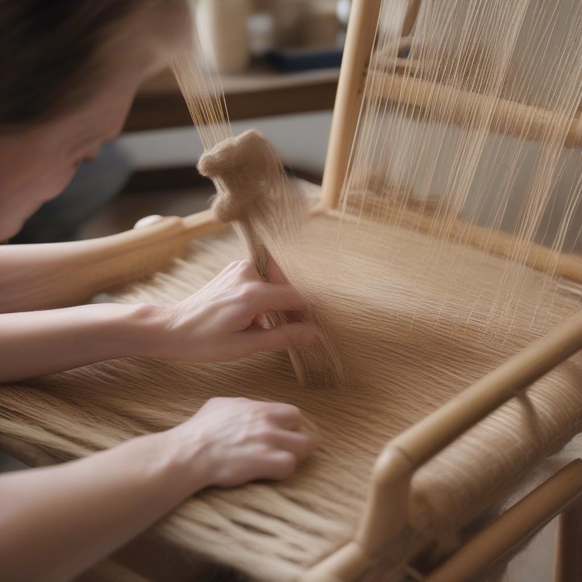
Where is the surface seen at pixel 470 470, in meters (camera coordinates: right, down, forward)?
(0.14, 0.14, 0.55)

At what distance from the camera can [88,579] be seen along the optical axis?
0.64m

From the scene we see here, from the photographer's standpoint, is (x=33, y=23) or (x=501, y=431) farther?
(x=501, y=431)

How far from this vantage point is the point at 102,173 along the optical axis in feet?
6.91

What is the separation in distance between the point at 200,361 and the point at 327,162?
1.26 ft

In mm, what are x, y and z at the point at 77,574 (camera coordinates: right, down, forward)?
(-149, 197, 497)

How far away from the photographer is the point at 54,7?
449 millimetres

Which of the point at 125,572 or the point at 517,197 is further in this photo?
the point at 517,197

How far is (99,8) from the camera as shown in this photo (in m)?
0.47

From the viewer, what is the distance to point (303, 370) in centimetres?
68

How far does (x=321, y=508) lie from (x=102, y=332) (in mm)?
278

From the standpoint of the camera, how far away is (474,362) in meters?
0.70

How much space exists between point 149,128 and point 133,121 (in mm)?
40

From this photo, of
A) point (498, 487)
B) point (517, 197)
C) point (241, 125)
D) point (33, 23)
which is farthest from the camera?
point (241, 125)

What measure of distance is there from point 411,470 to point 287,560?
0.11m

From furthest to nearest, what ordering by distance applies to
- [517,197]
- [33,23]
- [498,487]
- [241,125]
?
[241,125] > [517,197] > [498,487] > [33,23]

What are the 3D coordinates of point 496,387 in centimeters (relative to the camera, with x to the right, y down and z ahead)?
(15, 7, 52)

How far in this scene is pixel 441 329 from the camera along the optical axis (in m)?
0.73

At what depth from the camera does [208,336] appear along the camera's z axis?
67 cm

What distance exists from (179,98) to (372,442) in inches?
45.9

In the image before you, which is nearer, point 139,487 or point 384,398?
point 139,487

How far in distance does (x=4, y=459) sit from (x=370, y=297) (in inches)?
32.3

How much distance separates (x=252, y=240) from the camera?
657 millimetres
